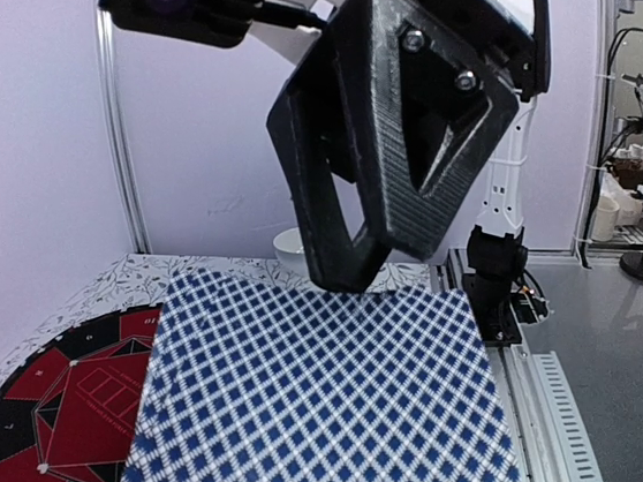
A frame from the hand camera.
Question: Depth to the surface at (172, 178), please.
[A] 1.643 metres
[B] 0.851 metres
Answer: B

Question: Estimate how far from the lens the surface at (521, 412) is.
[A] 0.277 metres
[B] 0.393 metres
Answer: B

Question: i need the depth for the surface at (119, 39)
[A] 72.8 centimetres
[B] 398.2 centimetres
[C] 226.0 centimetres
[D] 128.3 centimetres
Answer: A

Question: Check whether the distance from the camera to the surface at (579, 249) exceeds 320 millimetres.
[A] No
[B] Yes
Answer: B

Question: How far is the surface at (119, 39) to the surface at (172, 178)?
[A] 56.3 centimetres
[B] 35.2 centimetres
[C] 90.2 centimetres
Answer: B

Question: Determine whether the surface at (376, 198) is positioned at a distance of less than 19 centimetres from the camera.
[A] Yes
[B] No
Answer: A

